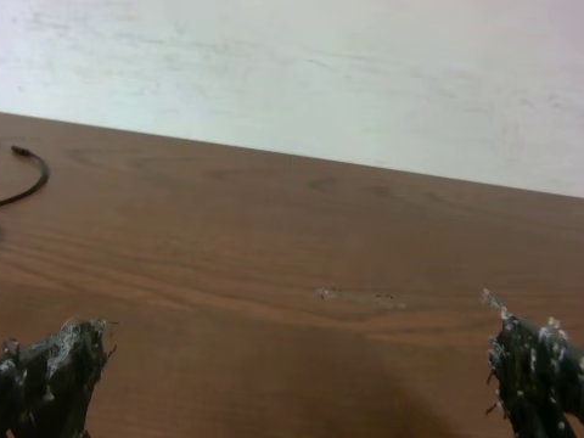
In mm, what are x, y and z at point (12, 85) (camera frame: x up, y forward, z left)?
(197, 576, 414)

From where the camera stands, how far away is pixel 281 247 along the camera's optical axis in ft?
1.319

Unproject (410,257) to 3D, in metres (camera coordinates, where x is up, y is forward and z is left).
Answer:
(-0.040, 0.414, -0.124)

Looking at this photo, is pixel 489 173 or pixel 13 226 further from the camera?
pixel 489 173

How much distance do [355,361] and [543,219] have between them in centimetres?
38.2

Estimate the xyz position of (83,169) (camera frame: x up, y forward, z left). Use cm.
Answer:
(6.1, 48.8, 26.0)

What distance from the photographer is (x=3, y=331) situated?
28.0 cm

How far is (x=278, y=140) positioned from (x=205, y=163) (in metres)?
0.115

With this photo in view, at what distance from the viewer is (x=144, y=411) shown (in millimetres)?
245

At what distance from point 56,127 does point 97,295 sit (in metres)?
0.385

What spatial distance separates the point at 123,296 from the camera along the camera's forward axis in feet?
1.056

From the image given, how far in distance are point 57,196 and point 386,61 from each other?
1.414 ft

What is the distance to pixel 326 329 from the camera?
1.042 ft

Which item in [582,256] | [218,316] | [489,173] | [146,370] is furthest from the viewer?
[489,173]

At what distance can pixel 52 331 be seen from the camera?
28.6 cm

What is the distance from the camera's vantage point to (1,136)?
1.765ft

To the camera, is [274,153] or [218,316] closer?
[218,316]

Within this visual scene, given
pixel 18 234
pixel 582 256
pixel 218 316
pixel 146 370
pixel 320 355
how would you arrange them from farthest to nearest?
1. pixel 582 256
2. pixel 18 234
3. pixel 218 316
4. pixel 320 355
5. pixel 146 370

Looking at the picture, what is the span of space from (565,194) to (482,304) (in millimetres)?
348

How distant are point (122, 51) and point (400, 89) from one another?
38.4 cm

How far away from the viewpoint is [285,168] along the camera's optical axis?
0.557 meters

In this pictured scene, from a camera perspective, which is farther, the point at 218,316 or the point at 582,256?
the point at 582,256

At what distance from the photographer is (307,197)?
49.4cm
